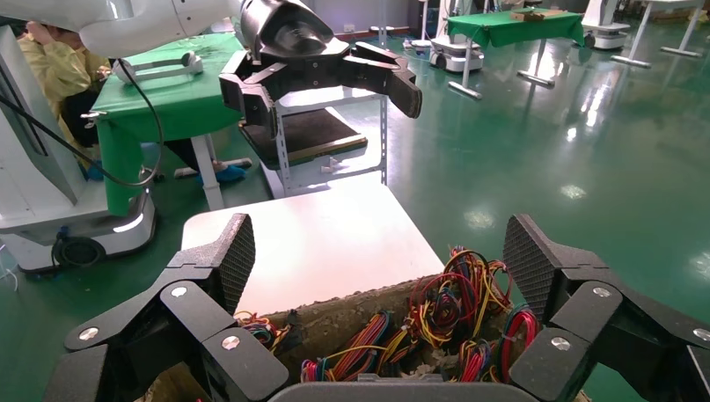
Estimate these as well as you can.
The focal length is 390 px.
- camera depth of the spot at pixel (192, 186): 7 feet
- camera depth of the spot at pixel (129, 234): 6 feet
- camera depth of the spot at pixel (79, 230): 5 feet
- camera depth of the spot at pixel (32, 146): 5 feet
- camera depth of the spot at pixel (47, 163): 5 feet
